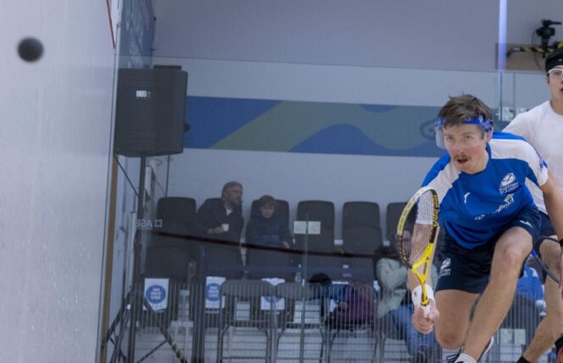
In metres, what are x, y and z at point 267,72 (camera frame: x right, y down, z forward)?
(-0.07, -0.55, 4.60)

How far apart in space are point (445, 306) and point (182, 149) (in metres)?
2.20

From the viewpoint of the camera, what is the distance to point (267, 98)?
14.9 ft

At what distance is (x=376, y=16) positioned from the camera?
6.92 m

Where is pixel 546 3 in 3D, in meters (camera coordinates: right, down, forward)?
(2.13, -1.43, 7.24)

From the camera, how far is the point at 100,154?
3.57 metres

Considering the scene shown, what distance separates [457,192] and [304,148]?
2.34 metres

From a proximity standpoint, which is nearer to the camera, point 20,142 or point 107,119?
point 20,142

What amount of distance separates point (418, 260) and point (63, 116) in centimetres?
106

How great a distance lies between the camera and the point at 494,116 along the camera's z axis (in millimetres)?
4563

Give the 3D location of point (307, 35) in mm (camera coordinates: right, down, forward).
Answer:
(192, -1083, 6753)

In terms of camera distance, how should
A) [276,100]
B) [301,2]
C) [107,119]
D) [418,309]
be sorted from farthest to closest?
1. [301,2]
2. [276,100]
3. [107,119]
4. [418,309]

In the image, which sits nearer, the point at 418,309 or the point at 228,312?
the point at 418,309

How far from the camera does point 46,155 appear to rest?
2136mm

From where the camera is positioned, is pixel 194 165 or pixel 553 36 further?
pixel 553 36

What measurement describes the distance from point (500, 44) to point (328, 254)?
135 inches

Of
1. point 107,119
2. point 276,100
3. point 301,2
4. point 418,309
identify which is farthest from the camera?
point 301,2

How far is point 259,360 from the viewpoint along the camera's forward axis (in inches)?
158

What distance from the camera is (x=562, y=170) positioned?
2.69 metres

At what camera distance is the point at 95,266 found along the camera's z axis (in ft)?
11.7

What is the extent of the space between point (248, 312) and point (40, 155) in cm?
216

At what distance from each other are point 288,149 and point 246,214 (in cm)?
40

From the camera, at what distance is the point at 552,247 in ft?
8.17
